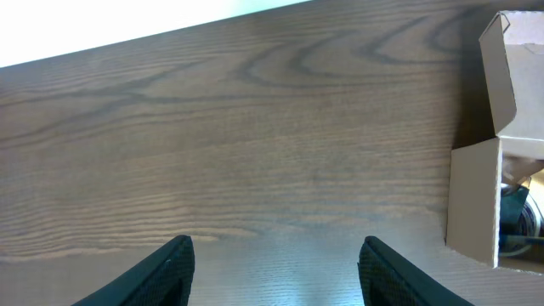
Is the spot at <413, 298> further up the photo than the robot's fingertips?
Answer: No.
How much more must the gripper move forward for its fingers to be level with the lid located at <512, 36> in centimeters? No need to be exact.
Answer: Approximately 29 centimeters.
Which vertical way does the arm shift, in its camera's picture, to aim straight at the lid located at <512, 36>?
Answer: Shift up.
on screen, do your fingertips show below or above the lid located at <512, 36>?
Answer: In the frame, the fingertips are below the lid located at <512, 36>.
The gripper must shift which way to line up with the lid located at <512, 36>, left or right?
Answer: Right, no doubt.
